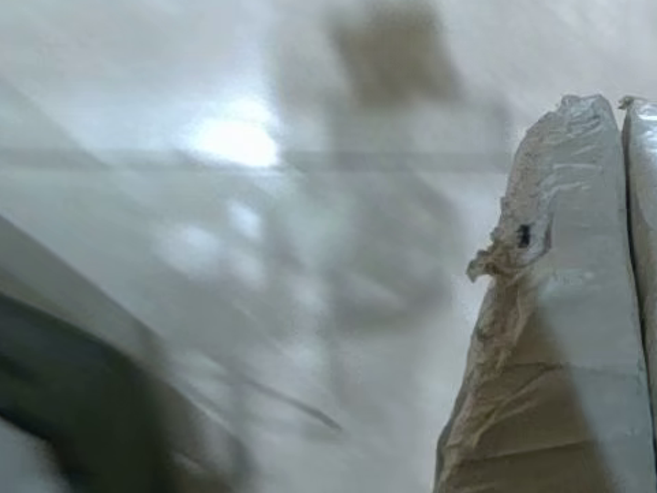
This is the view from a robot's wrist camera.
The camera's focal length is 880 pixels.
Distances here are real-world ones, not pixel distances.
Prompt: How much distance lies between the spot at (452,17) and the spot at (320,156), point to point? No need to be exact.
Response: About 12 cm

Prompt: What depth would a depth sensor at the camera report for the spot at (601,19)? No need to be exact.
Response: About 55 cm

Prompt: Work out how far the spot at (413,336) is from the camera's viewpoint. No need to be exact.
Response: About 64 cm

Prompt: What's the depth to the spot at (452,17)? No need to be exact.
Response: About 55 cm

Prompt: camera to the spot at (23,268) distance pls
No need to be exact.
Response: About 61 cm

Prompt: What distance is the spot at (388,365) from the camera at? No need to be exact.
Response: About 65 cm

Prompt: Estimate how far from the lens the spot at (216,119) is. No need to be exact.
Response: About 58 cm

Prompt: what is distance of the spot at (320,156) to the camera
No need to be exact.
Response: About 59 cm

